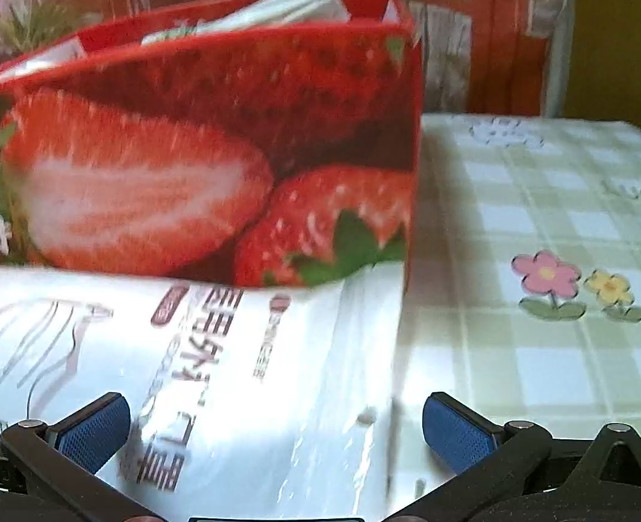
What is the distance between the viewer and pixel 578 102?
0.480m

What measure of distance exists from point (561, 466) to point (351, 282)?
0.141 meters

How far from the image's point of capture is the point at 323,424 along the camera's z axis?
0.152 meters

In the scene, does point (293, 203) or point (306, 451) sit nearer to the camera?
point (306, 451)

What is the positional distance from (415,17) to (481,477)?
53.4cm

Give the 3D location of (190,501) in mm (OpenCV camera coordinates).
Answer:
(-42, 80, 130)

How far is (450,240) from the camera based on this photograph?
0.262 metres

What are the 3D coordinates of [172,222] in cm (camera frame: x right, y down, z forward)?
(-7.1, -1.9, 20.8)

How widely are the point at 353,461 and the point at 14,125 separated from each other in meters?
0.220

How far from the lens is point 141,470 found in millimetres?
137

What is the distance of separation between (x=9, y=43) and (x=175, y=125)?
61.8cm

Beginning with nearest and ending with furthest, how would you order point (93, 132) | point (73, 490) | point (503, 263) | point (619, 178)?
point (73, 490) < point (93, 132) < point (503, 263) < point (619, 178)

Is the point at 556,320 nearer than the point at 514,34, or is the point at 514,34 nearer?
the point at 556,320

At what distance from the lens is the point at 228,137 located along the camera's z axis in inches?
7.02

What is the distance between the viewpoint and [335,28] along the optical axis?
14.8 cm

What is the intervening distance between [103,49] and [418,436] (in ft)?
1.412

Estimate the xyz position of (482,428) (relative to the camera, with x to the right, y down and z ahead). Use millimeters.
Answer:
(41, 40, 100)

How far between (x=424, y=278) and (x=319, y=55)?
5.10 inches

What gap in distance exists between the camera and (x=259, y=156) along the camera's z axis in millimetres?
183

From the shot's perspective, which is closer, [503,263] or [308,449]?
[308,449]

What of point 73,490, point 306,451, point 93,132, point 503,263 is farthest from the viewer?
point 503,263

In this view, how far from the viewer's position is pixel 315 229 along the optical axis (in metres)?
0.202

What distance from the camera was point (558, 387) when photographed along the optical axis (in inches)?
6.85
